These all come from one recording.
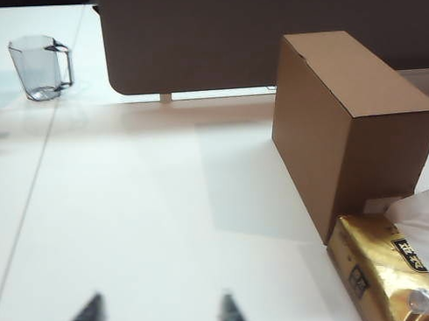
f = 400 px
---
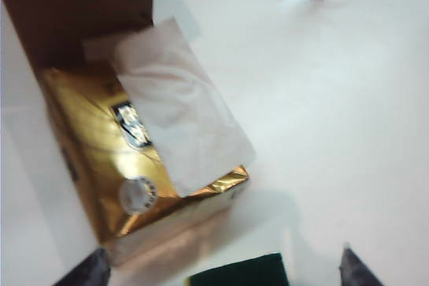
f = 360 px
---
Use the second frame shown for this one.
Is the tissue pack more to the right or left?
Left.
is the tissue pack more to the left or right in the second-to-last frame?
Right.
